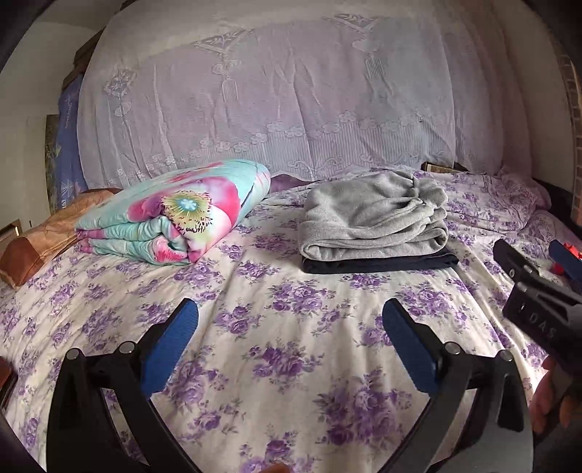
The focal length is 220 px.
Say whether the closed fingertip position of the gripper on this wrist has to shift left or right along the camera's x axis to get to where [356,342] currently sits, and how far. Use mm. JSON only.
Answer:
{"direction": "right", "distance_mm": 67}

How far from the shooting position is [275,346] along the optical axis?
202 millimetres

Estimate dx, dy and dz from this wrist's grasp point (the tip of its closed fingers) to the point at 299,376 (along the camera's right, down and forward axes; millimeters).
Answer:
(9, 86, 40)

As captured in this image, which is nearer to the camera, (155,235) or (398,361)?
(398,361)

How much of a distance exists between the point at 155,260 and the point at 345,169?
0.548 m

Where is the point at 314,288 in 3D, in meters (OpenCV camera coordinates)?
(0.033, 0.066, 0.289)

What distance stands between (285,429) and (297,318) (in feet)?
0.427

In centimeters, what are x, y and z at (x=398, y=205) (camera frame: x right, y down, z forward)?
(17.2, -5.3, 32.0)

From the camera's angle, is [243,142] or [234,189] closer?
[234,189]

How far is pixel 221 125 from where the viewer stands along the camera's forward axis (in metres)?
0.631

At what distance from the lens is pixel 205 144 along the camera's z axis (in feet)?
2.178

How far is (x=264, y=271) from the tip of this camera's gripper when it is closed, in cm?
20.4

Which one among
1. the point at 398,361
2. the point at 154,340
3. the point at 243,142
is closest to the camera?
the point at 154,340

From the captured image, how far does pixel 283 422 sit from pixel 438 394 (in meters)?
0.134

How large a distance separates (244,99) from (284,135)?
176mm

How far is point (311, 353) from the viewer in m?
0.193

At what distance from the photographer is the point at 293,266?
1.120 ft

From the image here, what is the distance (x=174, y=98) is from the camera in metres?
0.585

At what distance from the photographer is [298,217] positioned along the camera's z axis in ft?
1.718

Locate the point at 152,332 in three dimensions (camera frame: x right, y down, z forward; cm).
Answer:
(-5.7, 3.9, 7.4)

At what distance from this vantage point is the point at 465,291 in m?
0.239

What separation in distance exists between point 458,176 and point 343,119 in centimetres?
38.1

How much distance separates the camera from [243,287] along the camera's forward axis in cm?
29.2

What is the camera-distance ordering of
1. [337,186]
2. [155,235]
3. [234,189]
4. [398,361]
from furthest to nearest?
[234,189]
[337,186]
[155,235]
[398,361]

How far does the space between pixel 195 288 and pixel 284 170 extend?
51.1cm

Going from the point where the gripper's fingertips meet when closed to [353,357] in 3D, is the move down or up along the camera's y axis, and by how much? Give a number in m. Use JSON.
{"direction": "down", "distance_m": 0.076}
